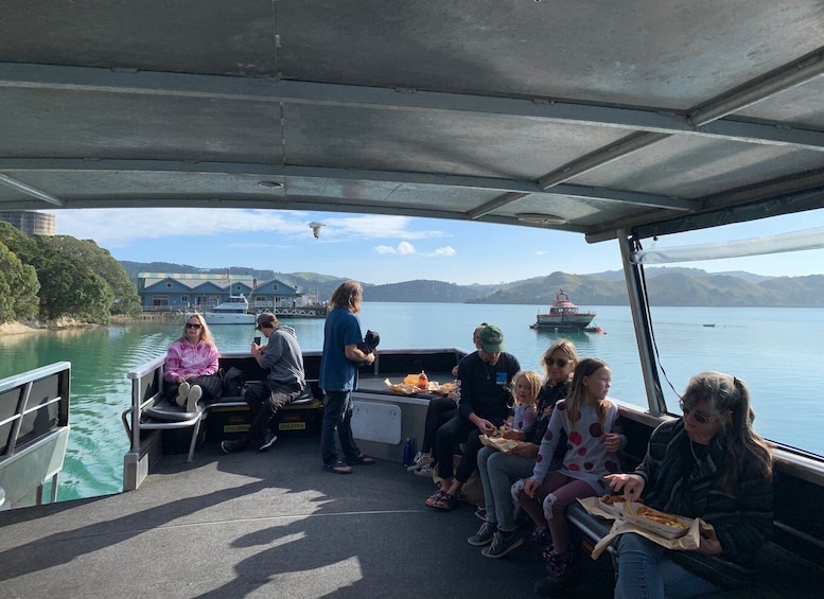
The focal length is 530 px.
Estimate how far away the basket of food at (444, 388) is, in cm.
491.4
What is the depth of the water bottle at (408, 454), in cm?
474.2
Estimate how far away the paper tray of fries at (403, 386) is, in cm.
497.3
